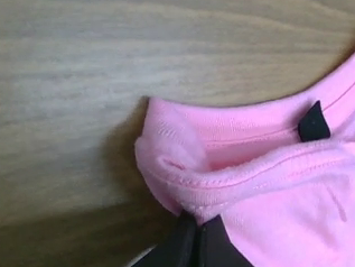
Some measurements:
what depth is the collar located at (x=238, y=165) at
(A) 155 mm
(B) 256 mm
(A) 155 mm
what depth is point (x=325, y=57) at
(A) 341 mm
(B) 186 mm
(B) 186 mm
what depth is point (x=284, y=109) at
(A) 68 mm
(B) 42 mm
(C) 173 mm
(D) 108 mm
(C) 173 mm
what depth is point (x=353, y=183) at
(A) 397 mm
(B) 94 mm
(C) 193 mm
(C) 193 mm
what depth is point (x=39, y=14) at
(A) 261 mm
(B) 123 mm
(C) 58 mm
(B) 123 mm
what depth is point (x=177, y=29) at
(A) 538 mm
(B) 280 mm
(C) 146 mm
(C) 146 mm
